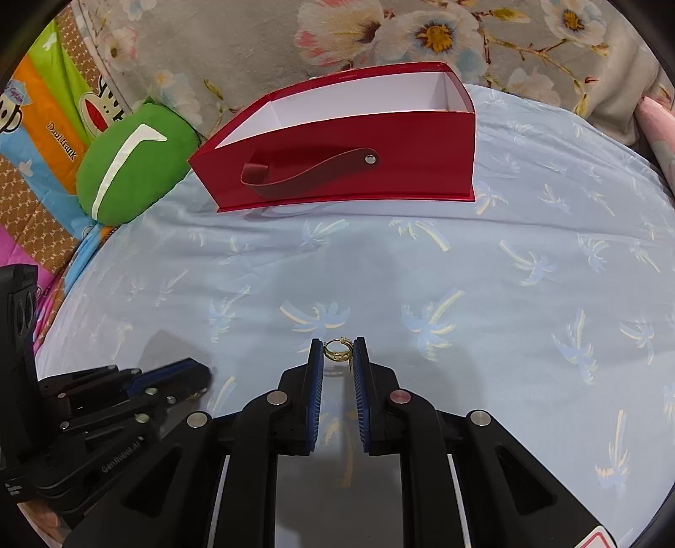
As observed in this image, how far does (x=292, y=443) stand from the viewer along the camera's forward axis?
65 mm

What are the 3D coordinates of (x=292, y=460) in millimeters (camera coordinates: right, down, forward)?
(-25, 97, 118)

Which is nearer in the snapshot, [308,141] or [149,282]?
[308,141]

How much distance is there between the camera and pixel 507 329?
0.451 feet

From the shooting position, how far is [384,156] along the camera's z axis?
0.21 meters

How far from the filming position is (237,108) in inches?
18.39

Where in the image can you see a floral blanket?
(379,33)

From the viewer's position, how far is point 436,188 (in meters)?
0.23

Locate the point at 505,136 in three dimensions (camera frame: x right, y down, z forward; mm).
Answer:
(253, -223, 291)

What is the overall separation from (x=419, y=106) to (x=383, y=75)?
0.08 m

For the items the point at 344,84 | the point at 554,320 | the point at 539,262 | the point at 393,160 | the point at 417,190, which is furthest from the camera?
the point at 344,84

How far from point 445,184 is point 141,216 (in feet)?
1.94

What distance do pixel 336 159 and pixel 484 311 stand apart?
0.575 feet

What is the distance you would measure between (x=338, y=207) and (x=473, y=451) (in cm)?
24.2

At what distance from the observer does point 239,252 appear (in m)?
0.25

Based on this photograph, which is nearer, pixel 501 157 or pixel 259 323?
pixel 259 323

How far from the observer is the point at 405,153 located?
0.675 feet

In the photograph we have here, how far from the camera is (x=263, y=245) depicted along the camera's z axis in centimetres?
24.7
